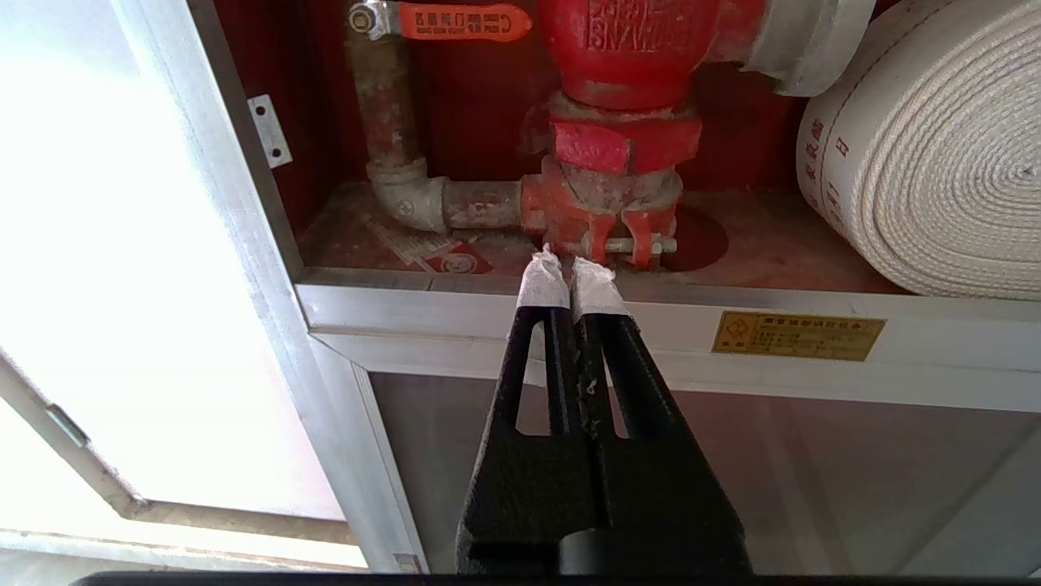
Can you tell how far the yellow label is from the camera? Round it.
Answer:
The range from the camera to the yellow label is 32 cm.
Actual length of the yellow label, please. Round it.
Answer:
In the real world, the longest dimension of the yellow label is about 9 cm.
